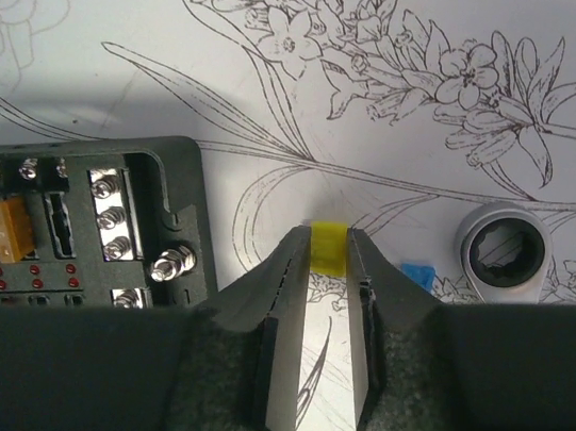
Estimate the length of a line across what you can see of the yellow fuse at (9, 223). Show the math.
Physical size ≈ 1.9 cm
Endpoints: (4, 201), (19, 260)
Size in pixels = sqrt((19 - 4)^2 + (260 - 201)^2) = 61 px
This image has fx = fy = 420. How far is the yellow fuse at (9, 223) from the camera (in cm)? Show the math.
Depth = focal length * physical size / size in pixels = 420 * 1.9 / 61 = 13.1 cm
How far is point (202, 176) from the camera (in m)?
0.152
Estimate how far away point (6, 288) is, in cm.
13.8
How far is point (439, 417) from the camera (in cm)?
3.5
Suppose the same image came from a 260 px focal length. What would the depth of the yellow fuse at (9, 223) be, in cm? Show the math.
Depth = focal length * physical size / size in pixels = 260 * 1.9 / 61 = 8.1 cm
